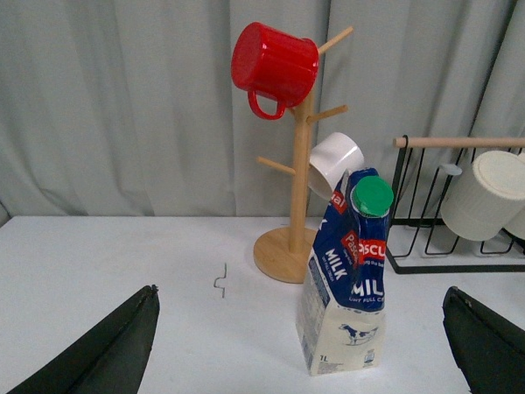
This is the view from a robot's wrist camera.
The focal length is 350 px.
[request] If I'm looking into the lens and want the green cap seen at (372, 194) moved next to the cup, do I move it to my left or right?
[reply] Right.
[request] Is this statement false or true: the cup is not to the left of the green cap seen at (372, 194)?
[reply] False.
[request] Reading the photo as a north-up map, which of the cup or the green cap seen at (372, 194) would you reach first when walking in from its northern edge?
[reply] The cup.
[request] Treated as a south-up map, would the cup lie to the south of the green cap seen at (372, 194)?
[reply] Yes.
